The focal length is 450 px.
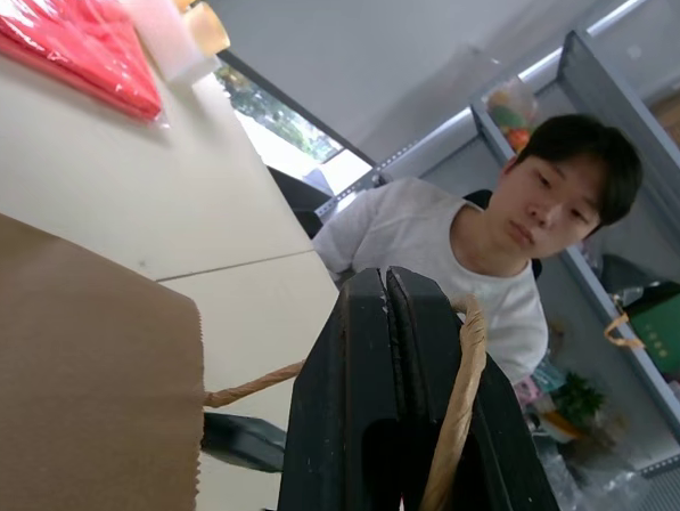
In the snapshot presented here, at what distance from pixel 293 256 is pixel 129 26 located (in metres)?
0.33

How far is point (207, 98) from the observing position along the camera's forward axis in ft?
2.10

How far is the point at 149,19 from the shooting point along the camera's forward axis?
523 mm

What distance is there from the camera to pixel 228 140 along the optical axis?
627 millimetres

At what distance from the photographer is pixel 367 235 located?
33.84 inches

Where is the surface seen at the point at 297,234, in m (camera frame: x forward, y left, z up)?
(0.680, 0.063, 0.033)

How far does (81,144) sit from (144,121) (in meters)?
0.11

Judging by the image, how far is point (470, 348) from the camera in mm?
66

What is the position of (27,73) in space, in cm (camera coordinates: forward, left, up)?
(34.2, 24.1, 14.1)

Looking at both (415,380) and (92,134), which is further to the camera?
(92,134)

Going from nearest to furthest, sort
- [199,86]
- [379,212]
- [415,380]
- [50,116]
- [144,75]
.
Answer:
1. [415,380]
2. [50,116]
3. [144,75]
4. [199,86]
5. [379,212]

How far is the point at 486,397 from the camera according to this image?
0.06m

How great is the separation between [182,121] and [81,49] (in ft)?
0.51

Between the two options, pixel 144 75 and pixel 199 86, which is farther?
pixel 199 86

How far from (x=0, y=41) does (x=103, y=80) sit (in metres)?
0.08

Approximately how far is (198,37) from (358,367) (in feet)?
1.90

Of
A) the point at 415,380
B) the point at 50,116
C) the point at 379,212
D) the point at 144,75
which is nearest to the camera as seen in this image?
the point at 415,380

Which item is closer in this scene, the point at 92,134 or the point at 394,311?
the point at 394,311

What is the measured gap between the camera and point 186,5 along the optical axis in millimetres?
536

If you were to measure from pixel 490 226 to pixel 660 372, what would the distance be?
0.94 meters

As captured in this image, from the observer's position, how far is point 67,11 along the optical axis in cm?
39.6

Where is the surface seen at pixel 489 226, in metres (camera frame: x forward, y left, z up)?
(0.764, -0.255, 0.050)

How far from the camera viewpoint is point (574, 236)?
2.305ft
